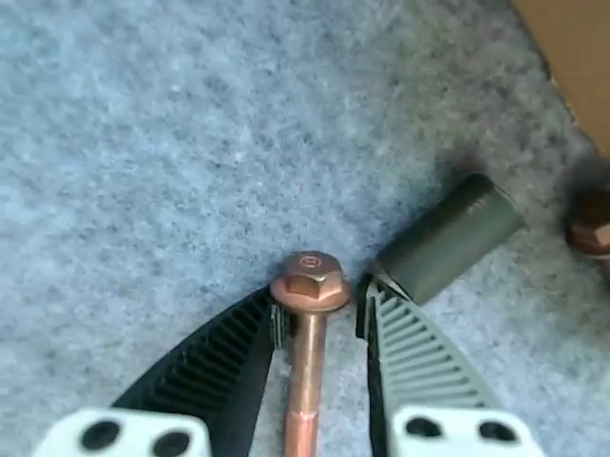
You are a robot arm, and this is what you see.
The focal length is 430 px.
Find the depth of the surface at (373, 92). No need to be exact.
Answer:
4 in
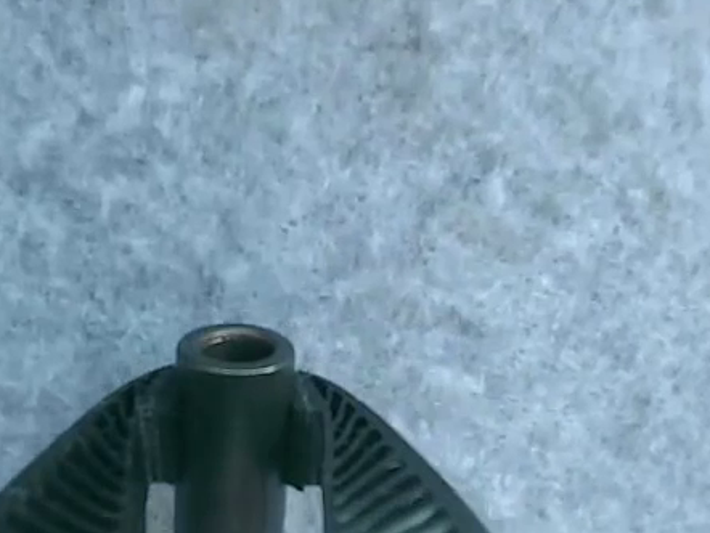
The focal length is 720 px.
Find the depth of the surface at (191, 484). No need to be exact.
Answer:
4 in
